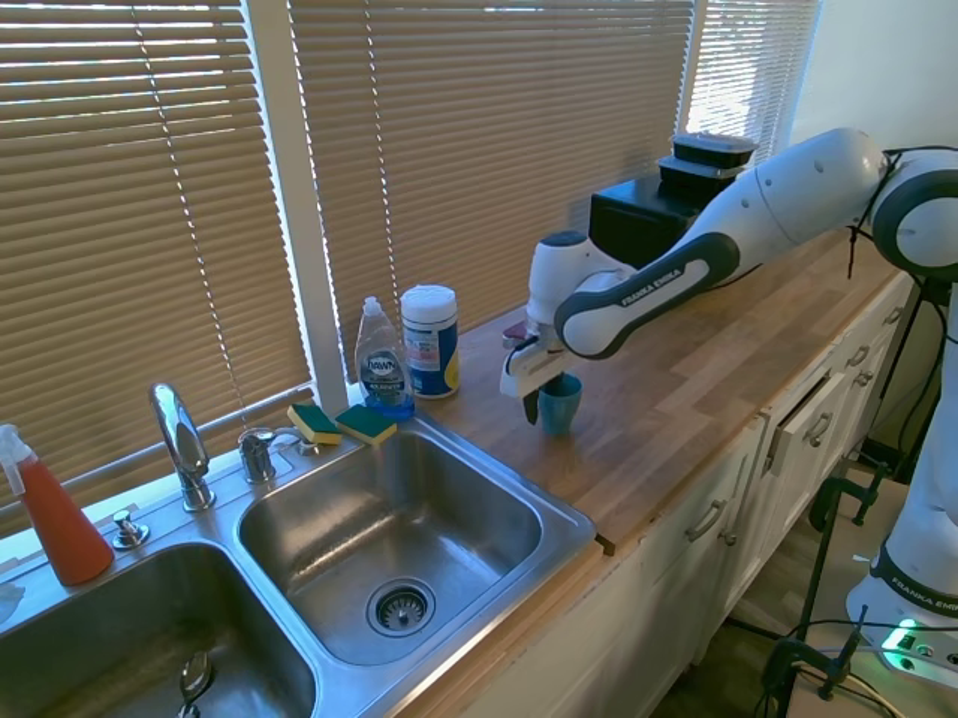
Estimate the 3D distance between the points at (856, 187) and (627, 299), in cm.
27.0
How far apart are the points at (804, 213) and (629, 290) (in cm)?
21.0
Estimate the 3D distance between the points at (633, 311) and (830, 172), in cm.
25.9
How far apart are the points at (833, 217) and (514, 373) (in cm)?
46.9
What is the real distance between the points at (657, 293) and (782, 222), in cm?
15.8
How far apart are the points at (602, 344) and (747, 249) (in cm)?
21.0
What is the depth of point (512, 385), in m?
0.947
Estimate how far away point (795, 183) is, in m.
0.665
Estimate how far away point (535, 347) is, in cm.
95.7
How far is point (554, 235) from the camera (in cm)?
89.5
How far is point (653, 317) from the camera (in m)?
0.766
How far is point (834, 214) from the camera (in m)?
0.666
